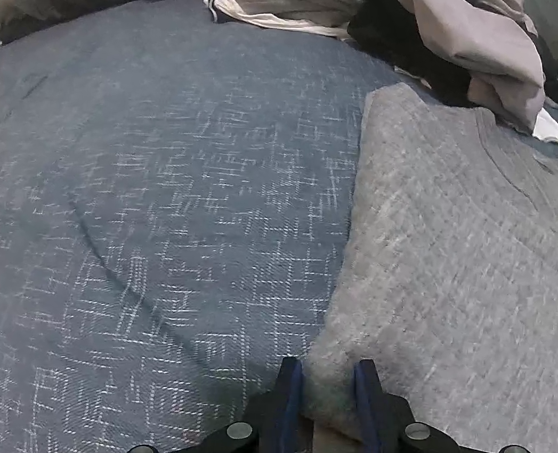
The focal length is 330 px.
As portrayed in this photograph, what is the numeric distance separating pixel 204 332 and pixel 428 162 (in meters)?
0.16

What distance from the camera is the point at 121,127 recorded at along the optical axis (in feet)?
0.73

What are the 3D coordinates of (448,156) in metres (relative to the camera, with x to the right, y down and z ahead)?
(0.109, -0.050, 0.195)

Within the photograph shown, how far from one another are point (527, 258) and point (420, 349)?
0.11 meters

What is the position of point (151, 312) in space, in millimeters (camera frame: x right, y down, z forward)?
(-56, 35, 132)

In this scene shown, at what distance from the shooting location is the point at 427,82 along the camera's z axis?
0.30 metres

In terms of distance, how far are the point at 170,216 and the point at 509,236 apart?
0.19 meters

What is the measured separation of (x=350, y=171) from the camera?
196 millimetres

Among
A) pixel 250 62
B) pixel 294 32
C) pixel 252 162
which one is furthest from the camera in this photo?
pixel 294 32

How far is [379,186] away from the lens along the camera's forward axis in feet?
0.53

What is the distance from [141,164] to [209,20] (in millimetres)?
322

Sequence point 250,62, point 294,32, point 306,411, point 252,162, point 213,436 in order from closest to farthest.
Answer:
point 213,436, point 306,411, point 252,162, point 250,62, point 294,32

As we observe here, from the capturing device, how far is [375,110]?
214 millimetres

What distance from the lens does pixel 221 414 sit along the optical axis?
106 millimetres

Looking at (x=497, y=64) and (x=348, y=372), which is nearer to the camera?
(x=348, y=372)

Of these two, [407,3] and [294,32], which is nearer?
[407,3]

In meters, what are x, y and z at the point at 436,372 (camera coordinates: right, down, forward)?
(0.060, 0.055, 0.107)

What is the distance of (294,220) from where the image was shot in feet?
0.55

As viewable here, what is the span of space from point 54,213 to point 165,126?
3.85 inches

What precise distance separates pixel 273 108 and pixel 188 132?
0.07 meters

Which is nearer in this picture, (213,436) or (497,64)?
(213,436)

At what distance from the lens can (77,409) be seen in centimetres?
10.1

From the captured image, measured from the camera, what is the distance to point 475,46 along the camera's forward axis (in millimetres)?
219
